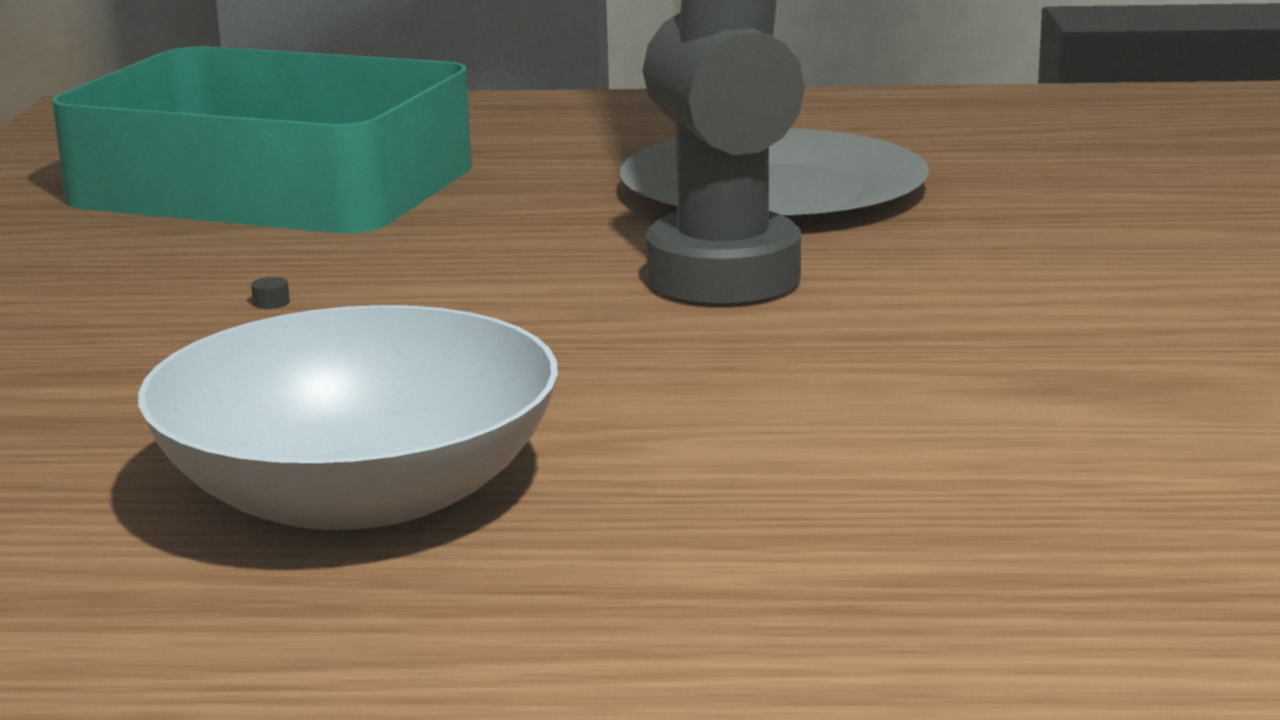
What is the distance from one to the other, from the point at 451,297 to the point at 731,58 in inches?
8.71

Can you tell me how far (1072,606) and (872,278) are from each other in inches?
16.14

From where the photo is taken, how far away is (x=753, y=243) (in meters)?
1.162

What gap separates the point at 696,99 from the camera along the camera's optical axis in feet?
3.663

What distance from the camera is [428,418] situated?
99.3 cm

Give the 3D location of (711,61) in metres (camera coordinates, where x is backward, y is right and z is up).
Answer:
(-1.112, 0.039, 0.165)

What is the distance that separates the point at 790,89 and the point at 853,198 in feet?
0.727

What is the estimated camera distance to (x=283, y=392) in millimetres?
995

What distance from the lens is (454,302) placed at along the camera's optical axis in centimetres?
118.4

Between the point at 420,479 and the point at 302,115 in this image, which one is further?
the point at 302,115

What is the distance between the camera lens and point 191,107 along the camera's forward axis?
1.518 metres

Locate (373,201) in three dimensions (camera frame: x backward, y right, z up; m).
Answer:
(-1.310, -0.173, 0.103)

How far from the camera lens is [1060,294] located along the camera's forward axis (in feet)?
3.848

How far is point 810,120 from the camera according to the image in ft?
5.075

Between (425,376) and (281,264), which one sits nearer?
(425,376)

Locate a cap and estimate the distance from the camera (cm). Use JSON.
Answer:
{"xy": [270, 293], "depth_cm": 117.7}

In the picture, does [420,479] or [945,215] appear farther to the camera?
[945,215]

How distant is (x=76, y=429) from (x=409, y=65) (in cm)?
51.0
